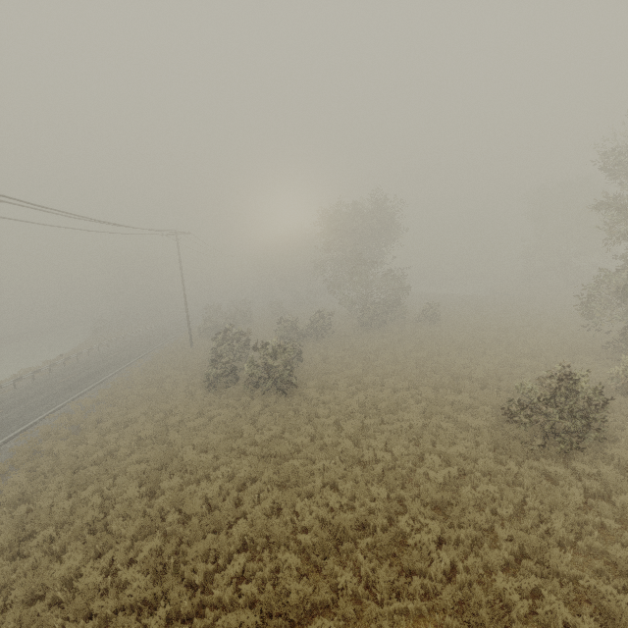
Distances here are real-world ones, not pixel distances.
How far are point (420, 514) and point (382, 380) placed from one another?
952 centimetres

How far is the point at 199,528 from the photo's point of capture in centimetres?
881

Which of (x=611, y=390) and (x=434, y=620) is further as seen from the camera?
(x=611, y=390)

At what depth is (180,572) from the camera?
786cm

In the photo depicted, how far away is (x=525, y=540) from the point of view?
724cm

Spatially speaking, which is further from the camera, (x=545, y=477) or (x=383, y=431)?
(x=383, y=431)

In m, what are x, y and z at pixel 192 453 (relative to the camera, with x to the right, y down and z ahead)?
(-4.96, 5.72, 12.85)

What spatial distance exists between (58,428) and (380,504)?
16.9 meters

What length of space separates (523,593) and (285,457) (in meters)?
8.05

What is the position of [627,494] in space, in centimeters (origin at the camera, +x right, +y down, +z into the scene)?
(810, 465, 812)

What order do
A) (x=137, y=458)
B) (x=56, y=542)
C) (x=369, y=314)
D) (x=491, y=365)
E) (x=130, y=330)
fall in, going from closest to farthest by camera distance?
1. (x=56, y=542)
2. (x=137, y=458)
3. (x=491, y=365)
4. (x=369, y=314)
5. (x=130, y=330)

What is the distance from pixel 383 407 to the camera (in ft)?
48.4

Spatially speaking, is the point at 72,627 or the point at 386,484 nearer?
the point at 72,627

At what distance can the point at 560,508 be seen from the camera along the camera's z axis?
816cm

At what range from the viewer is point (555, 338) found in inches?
863

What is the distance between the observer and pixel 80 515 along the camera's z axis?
390 inches

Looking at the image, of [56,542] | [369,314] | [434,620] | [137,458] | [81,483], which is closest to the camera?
[434,620]

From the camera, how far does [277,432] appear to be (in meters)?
13.7

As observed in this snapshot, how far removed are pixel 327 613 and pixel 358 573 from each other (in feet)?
3.68

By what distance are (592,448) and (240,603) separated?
1151cm

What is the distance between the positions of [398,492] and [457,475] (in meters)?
1.91

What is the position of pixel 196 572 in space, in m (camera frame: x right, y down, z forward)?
(-2.90, 6.39, 7.76)
